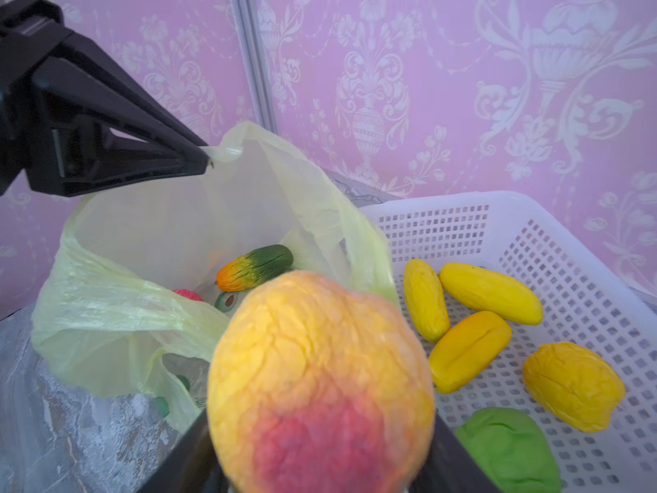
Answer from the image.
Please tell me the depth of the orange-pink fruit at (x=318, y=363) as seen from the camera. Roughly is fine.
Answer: 6 cm
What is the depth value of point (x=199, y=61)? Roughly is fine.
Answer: 58 cm
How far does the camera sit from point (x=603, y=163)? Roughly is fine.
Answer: 37 cm
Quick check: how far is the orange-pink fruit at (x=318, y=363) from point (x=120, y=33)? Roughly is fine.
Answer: 67 cm
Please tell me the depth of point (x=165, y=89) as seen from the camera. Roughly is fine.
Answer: 56 cm
